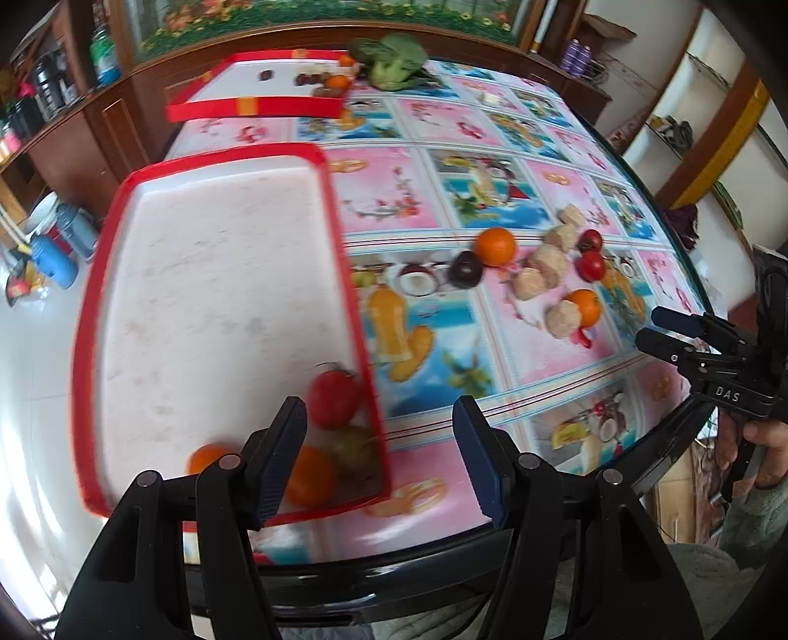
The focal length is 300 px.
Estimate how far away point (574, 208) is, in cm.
27.3
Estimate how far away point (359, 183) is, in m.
0.270
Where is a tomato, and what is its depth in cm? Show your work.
Location: (335, 392)
Endpoints: (321, 427), (346, 370)
Size in the image = sqrt((346 - 321)**2 + (427 - 370)**2) = 62 px
Physical size ~ 3.5 cm
Depth = focal length * physical size / size in the image = 300 * 3.5 / 62 = 16.9 cm
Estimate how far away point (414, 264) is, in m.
0.237
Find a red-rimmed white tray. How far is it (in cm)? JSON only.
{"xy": [220, 292], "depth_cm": 19.8}
